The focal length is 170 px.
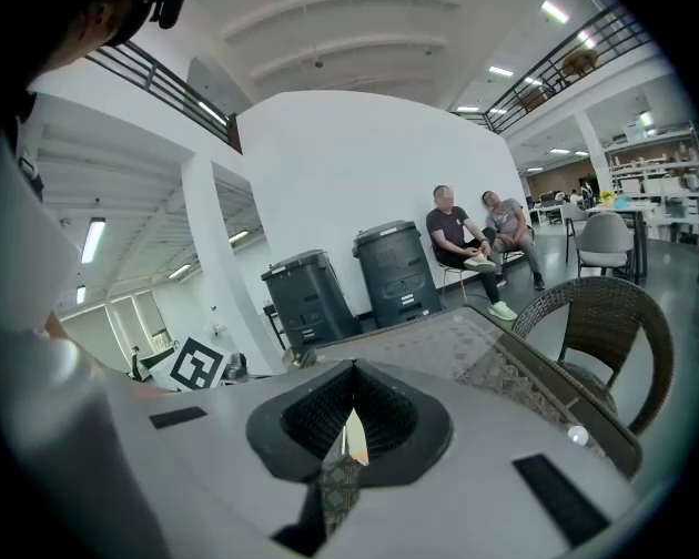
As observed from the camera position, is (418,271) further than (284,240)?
No

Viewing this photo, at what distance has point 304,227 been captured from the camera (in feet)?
6.822

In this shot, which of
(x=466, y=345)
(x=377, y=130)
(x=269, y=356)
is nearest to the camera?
(x=466, y=345)

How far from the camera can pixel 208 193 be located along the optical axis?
1188 millimetres

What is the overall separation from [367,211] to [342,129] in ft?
3.958

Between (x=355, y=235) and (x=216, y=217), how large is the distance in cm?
152.5

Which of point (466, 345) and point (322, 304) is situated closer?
point (466, 345)

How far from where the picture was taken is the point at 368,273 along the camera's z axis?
4.568ft

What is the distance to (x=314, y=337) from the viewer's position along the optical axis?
142.7 cm

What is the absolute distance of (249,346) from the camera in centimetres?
134.0

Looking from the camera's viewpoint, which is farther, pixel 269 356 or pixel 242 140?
pixel 242 140

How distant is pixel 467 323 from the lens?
0.442 metres

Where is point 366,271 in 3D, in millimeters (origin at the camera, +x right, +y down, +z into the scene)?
(145, -70, 1404)

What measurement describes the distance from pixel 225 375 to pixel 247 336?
4.742ft

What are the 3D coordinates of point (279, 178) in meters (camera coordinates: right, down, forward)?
(-0.946, -1.361, 1.961)

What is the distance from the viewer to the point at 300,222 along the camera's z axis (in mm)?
2068

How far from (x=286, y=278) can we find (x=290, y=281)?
34 millimetres

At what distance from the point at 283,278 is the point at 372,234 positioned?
80.9 centimetres

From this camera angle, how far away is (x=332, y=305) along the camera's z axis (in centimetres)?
141.7

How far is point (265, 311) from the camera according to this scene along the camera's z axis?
2.538m

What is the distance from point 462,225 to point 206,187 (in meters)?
2.559

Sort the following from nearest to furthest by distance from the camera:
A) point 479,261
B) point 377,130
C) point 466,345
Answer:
point 466,345 → point 479,261 → point 377,130

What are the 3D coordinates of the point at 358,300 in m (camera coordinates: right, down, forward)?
(0.125, 0.274, 2.218)
